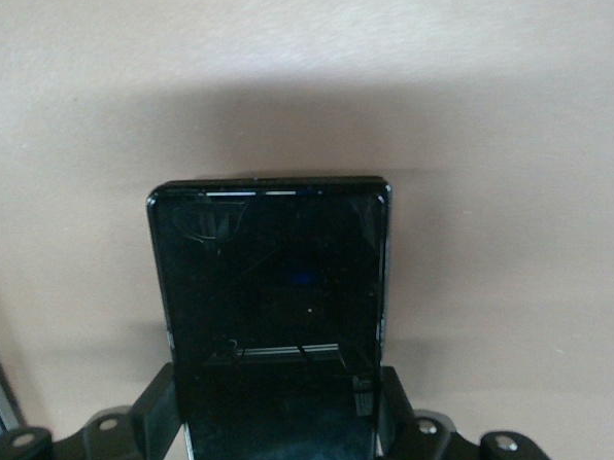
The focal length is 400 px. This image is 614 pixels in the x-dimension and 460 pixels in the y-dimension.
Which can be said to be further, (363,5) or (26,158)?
(26,158)

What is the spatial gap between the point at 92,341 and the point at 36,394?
0.044m

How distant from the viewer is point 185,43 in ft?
0.401

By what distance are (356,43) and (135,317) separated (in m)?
0.129

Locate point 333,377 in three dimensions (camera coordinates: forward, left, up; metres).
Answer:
(0.135, -0.009, -0.050)

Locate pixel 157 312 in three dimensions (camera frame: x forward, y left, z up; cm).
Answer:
(15.6, 5.9, -3.2)

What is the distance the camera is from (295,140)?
0.425 feet

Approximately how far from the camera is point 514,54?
0.116 m

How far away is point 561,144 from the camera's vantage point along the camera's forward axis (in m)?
0.124

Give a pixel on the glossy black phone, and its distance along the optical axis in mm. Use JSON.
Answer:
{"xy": [271, 276], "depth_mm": 123}

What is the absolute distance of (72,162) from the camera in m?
0.138

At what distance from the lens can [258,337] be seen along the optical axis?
5.12 inches

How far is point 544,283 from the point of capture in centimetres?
14.0

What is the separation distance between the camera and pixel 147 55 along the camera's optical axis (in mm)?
124

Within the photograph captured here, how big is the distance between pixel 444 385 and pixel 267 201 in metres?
0.106

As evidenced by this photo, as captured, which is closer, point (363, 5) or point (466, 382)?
point (363, 5)

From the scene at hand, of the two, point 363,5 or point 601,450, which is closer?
point 363,5

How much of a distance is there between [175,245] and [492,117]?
0.344 ft
